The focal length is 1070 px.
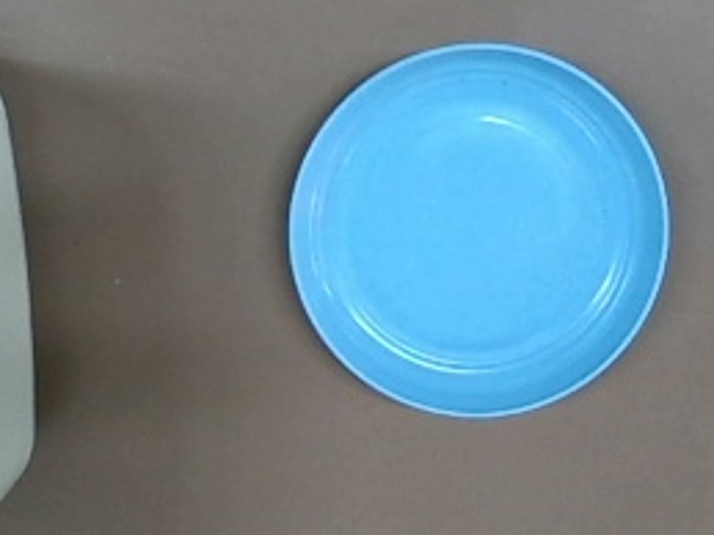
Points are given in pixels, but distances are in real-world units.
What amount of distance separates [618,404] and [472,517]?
104 millimetres

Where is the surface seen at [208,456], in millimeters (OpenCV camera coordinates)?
(-83, 104, 608)

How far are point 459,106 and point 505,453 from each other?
0.197 m

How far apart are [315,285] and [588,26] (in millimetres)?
200

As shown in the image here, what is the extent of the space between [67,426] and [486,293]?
0.796ft

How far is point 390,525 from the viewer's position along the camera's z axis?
617 mm

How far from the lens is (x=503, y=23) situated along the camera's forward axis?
21.89 inches

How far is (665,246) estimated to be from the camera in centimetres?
56.1

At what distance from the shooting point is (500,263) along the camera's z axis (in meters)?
0.578

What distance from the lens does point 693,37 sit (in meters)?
0.558

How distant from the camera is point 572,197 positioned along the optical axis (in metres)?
0.569

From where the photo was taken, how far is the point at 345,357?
57.2 cm

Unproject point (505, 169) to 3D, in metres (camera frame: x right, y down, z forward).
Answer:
(0.080, -0.053, 0.567)

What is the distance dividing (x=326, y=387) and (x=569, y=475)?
146 mm

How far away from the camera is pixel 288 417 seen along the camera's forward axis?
0.603 metres

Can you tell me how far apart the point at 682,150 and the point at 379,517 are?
0.867 ft

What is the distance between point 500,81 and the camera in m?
0.551

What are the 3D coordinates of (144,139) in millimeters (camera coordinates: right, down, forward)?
(-113, -69, 569)
